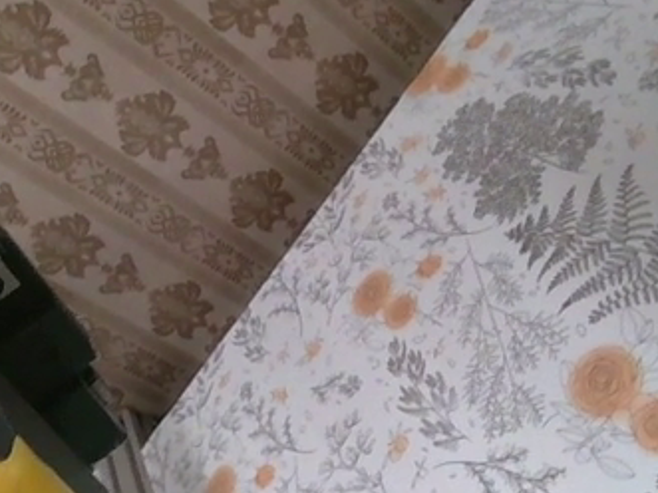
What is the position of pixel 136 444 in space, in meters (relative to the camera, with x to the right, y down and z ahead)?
(-0.195, 0.200, 0.764)

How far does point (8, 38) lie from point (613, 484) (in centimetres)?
56.4

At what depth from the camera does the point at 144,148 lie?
28.46 inches

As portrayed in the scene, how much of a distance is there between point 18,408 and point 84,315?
2.060ft

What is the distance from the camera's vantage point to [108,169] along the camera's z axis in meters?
0.717

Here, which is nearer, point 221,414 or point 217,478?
point 217,478

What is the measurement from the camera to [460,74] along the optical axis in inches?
26.53

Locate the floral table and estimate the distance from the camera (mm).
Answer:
[639, 185], 480 mm

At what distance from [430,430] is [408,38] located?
43.5 cm

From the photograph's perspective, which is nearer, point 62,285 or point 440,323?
point 440,323

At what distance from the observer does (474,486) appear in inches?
17.87

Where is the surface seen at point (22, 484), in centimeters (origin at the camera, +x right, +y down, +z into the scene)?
(-5.7, 4.4, 13.7)

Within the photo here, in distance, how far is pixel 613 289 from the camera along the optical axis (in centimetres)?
45.5

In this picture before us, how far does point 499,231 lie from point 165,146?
34.0 cm

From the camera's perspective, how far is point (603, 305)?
455mm

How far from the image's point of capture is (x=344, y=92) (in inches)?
30.87

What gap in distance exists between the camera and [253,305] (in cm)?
73.1

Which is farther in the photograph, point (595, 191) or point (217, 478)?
point (217, 478)
